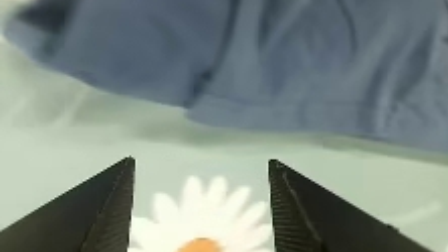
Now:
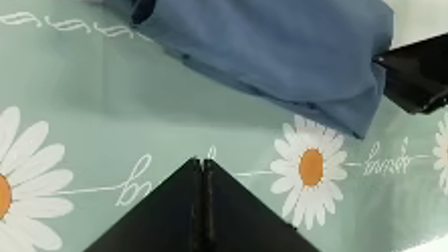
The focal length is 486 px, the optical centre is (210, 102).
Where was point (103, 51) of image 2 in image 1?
[329, 143]
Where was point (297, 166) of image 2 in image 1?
out of view
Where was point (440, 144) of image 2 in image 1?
out of view
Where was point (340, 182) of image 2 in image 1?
out of view
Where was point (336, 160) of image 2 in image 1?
out of view
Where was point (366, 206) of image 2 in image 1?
out of view
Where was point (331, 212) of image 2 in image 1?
out of view
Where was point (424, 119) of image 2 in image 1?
out of view
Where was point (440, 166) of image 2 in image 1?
out of view
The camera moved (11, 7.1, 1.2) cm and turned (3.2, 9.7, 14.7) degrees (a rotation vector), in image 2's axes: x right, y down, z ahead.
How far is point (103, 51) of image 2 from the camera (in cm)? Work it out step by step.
In image 1: (329, 143)
Lens distortion: small
Without the rotation = (329, 143) rotated by (-3.2, -9.7, -14.7) degrees = (255, 148)
Parallax in x = 255 - 103 = 152 px
Pixels from centre = 255 - 210 = 45 px
Depth = (focal length · move right - pixels from centre · move ahead) / parallax = (486 · 11 - 45 · 1.2) / 152 = (5346 - 54) / 152 = 5292 / 152 = 34.8 cm
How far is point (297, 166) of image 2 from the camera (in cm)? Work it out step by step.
In image 1: out of view, so can't triangulate
Depth ≈ 48.1 cm
